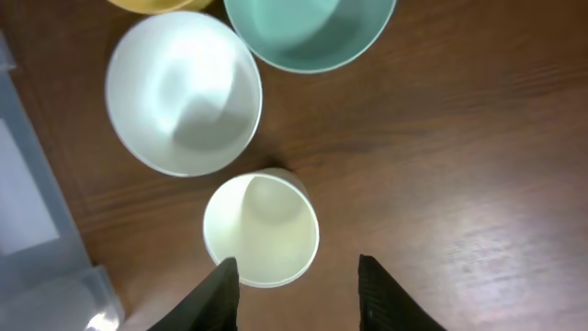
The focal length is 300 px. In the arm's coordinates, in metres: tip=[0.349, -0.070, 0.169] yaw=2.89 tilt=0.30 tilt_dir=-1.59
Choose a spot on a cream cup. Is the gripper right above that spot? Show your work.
Cream cup: pixel (262, 231)
Going straight down, the gripper lands at: (306, 175)
Error right in the image ≈ -0.037 m
Error up in the image ≈ -0.046 m
Image right, in the arm's axes = (cos(yaw), sin(yaw)) = (cos(2.89), sin(2.89)) = (-0.969, 0.249)
Image up, in the arm's axes = (-sin(yaw), cos(yaw)) = (-0.249, -0.969)
Move = error right × image right + error up × image up = -0.037 × (-0.969, 0.249) + (-0.046) × (-0.249, -0.969) = (0.047, 0.035) m
New position = tip + move = (0.349, -0.070) + (0.047, 0.035) = (0.396, -0.035) m
Length of the move = √(0.047² + 0.035²) = 0.059 m
Lined up (within 0.02 m)? 0.059 ≥ 0.02, so no
